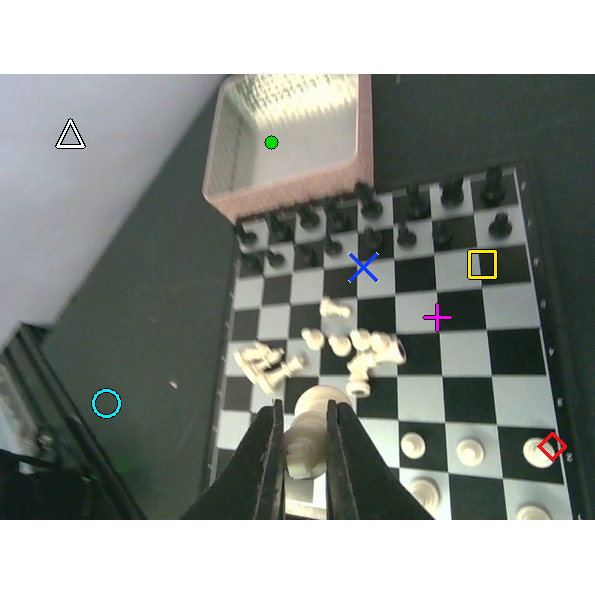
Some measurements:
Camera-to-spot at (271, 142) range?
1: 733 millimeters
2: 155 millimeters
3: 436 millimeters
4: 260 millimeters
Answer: 3
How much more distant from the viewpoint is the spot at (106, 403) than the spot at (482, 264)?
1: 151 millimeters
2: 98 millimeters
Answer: 1
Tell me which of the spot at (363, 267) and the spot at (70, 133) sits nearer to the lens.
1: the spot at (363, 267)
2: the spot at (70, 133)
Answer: 1
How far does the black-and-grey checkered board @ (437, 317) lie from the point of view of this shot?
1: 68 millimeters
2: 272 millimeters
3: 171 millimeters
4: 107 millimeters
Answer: 2
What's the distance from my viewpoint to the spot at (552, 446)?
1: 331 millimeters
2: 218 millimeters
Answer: 2
